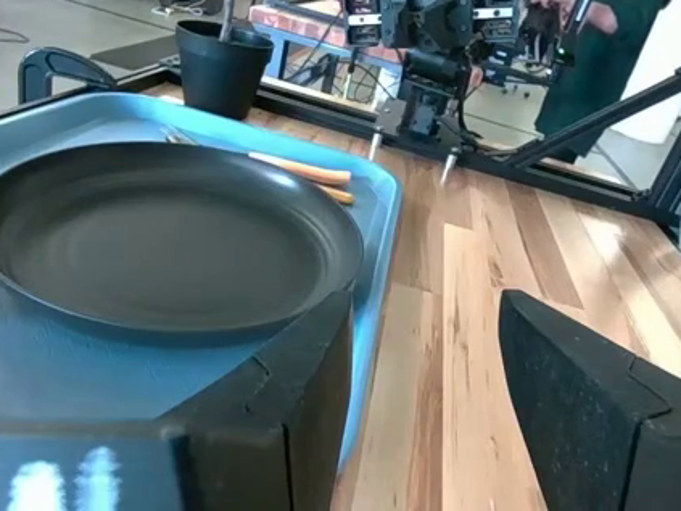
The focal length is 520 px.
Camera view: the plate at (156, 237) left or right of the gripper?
left

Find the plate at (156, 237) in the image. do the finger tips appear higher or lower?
lower

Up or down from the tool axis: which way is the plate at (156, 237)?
down

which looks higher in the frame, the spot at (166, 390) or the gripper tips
the gripper tips

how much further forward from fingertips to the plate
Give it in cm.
26.8 cm

